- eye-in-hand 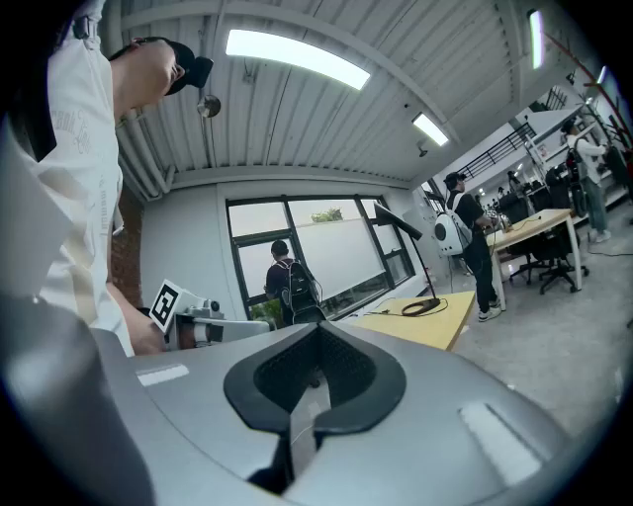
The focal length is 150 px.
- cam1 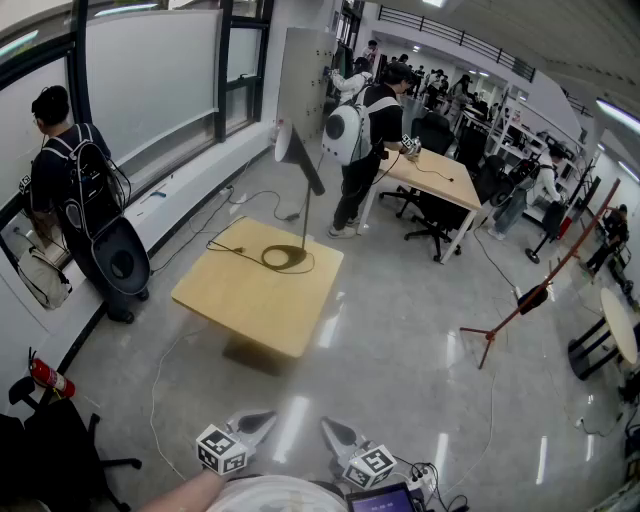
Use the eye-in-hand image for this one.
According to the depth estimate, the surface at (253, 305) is 184 cm from the camera.
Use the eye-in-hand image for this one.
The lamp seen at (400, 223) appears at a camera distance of 75 cm.
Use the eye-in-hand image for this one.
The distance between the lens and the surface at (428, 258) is 286 cm.
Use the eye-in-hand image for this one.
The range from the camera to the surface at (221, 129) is 127 cm.
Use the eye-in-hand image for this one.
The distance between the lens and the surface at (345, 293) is 246 cm.
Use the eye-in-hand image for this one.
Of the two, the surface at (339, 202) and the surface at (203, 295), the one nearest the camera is the surface at (203, 295).
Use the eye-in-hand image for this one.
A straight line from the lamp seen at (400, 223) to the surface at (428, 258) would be 293 cm long.
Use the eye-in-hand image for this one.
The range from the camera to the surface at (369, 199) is 355 cm.
